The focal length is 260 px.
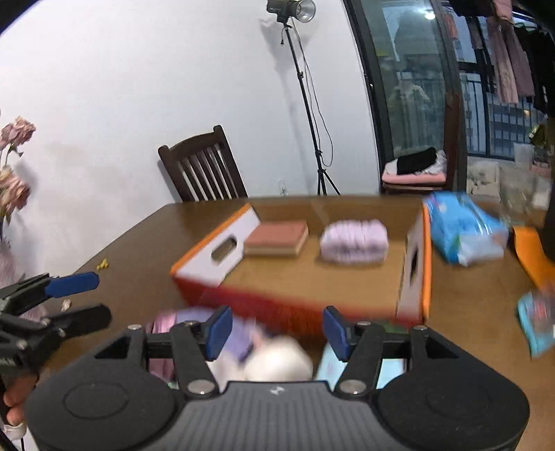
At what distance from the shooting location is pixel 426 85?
1.312 metres

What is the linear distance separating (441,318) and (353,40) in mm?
1802

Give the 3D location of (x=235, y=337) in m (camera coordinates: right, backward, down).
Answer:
(-0.047, -0.270, 0.094)

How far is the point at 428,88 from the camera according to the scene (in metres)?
1.321

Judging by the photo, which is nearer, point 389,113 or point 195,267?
point 195,267

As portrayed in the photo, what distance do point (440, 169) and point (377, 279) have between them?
127.2 centimetres

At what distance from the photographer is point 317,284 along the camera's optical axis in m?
0.361

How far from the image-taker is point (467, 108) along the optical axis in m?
2.179

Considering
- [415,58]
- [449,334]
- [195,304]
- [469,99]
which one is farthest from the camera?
[469,99]

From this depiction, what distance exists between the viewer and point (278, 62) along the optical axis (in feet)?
4.982

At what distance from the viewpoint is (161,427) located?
0.128ft

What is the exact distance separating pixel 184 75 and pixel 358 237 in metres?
1.135

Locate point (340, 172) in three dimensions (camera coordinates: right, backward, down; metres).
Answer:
(0.459, -1.809, -0.579)

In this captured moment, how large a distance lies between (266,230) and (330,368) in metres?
0.306

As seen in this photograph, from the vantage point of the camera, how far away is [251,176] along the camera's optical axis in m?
1.462

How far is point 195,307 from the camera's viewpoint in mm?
372

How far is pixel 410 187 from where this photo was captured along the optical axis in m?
1.316

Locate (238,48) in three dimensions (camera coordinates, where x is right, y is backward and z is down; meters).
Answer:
(-0.240, -1.206, -1.235)

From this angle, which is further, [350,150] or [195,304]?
[350,150]

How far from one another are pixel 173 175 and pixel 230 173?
1.174 feet

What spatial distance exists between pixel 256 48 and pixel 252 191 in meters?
1.019

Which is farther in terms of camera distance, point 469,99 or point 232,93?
point 469,99

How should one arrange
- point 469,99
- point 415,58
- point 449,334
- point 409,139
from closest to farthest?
point 449,334
point 415,58
point 409,139
point 469,99
